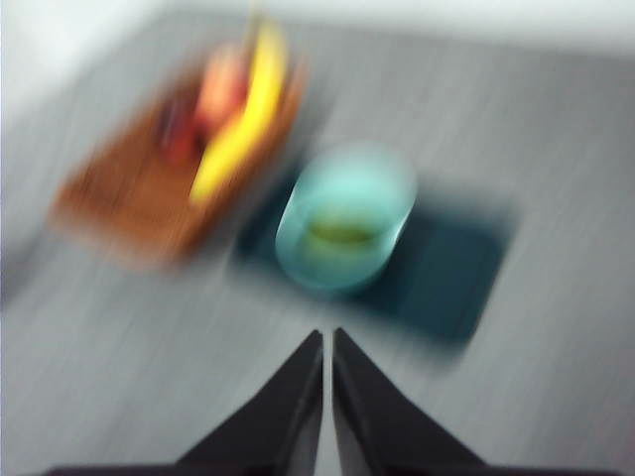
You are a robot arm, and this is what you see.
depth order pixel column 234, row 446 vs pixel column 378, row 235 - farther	Pixel column 378, row 235
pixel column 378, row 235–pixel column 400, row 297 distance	6.4 centimetres
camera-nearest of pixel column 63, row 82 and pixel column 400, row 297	Pixel column 400, row 297
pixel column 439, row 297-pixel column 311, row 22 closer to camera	Pixel column 439, row 297
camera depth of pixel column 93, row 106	72.8 centimetres
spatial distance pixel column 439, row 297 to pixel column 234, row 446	37.2 centimetres
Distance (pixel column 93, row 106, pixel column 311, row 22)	39.2 centimetres
